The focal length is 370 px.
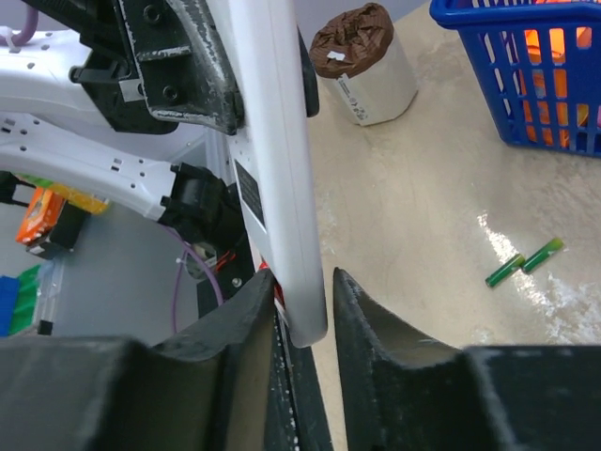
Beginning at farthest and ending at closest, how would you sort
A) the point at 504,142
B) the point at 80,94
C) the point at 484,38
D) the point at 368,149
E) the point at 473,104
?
1. the point at 368,149
2. the point at 473,104
3. the point at 504,142
4. the point at 484,38
5. the point at 80,94

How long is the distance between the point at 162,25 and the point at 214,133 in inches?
24.03

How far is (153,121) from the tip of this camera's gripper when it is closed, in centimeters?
20.7

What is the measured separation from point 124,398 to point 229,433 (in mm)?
41

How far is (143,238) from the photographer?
2.295 ft

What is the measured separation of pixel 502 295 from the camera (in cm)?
36.8

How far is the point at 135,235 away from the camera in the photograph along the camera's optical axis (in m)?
0.717

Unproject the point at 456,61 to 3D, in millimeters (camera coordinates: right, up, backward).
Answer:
(209, 238, -514)

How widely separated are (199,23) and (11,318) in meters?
2.507

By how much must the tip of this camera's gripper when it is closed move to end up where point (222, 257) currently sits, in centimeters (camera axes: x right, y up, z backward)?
(-12.9, -2.3, -41.2)

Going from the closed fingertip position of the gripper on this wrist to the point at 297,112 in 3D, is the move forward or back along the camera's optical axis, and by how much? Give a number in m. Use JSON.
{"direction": "back", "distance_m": 0.050}

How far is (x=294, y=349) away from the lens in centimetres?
46.0

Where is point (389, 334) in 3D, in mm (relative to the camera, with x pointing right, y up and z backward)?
(18, -22, -81)

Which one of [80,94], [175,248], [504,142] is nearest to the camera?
[80,94]

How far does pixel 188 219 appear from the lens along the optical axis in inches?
18.24

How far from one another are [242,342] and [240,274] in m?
0.471

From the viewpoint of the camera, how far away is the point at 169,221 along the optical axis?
46.8cm

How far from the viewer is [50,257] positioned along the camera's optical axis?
31.61 inches

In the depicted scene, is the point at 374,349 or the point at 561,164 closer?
the point at 374,349

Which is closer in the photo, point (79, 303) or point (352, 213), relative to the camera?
point (352, 213)

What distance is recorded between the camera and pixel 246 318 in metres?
0.091

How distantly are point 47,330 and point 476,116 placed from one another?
83.8 cm

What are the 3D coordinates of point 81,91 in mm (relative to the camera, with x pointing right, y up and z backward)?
(-167, 103, -269)

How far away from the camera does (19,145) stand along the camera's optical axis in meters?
0.371

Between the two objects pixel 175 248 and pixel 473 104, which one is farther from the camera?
pixel 175 248

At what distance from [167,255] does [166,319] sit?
4.65 inches

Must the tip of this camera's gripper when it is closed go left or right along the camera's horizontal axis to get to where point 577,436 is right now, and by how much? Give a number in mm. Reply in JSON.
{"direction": "right", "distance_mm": 23}
